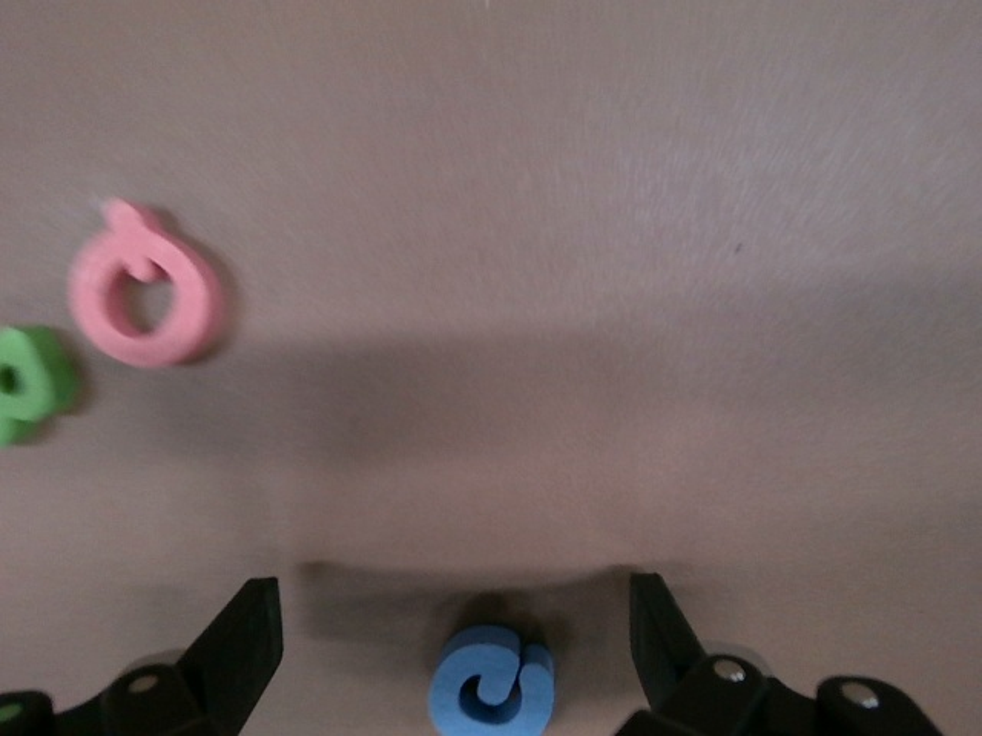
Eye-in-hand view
What is the distance between the camera and the curled blue letter located at [491, 687]? A rough figure will do. Answer: roughly 14 cm
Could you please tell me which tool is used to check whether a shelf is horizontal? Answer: A spirit level
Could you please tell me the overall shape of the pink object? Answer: A ring with a small tail
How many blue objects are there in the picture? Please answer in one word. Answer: One
Figure out if the end effector must move up or down in its own image frame to point at the curled blue letter located at [491, 687]. Answer: down
How far left or right of the fingertips is the curled blue letter located at [491, 687]? A rough figure will do. Answer: right: 1 cm
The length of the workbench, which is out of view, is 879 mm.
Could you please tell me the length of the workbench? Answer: The workbench is 879 mm long.
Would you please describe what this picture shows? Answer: Pink, green and blue letter-like pieces lie on a plain brownish surface, with the dark jaws of a gripper at the bottom edge.
